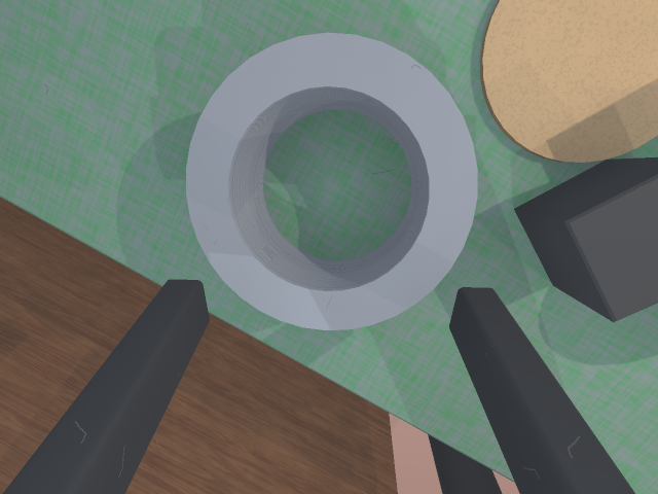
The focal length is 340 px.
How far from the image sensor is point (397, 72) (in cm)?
11.8

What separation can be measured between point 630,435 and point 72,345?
68.5 centimetres

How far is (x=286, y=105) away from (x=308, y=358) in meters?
0.136

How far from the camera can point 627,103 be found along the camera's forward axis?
15.2 cm

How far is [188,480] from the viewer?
460mm

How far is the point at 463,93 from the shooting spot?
160 mm

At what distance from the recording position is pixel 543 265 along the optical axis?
0.564 feet

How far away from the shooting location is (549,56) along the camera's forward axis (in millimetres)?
150

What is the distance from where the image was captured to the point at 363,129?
0.168m

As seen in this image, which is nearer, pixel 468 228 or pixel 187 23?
pixel 468 228

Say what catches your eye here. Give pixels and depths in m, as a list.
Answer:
- cube (600, 236): 0.125 m
- coaster (573, 75): 0.151 m

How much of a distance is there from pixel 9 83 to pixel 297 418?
64.4 centimetres

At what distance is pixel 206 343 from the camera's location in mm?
717

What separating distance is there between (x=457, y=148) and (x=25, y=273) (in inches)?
31.49

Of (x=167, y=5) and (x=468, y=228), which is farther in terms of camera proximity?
(x=167, y=5)

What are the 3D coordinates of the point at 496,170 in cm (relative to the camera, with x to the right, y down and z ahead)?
(8.1, -3.7, 16.7)

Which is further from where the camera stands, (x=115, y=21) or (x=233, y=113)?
(x=115, y=21)

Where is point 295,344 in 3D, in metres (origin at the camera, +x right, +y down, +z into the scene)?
(-0.019, 0.056, 0.197)
